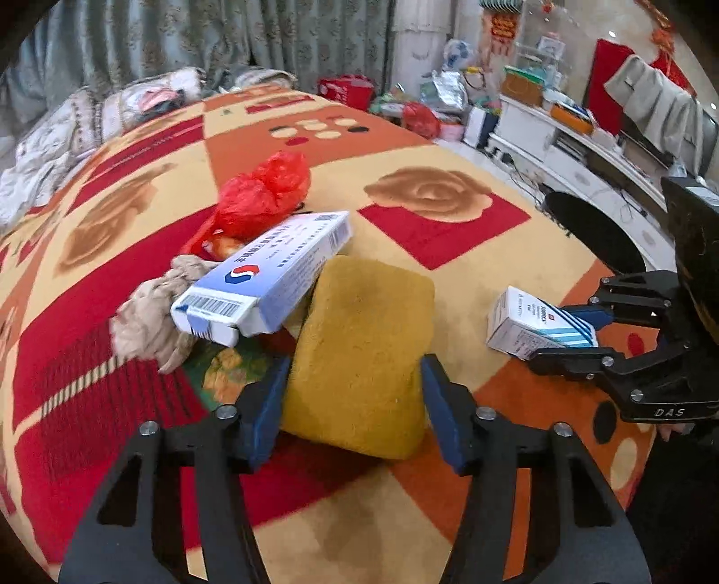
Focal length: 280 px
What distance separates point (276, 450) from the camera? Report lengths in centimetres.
Maybe 11.4 centimetres.
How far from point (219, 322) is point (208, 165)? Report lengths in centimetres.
Somewhere around 30.4 centimetres.
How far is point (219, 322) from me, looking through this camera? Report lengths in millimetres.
Roughly 100 millimetres from the viewpoint.
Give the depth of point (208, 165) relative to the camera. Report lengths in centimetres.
It's about 30.1 centimetres away.
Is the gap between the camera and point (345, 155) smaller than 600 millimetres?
Yep.
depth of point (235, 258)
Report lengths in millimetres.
Looks like 140 millimetres.
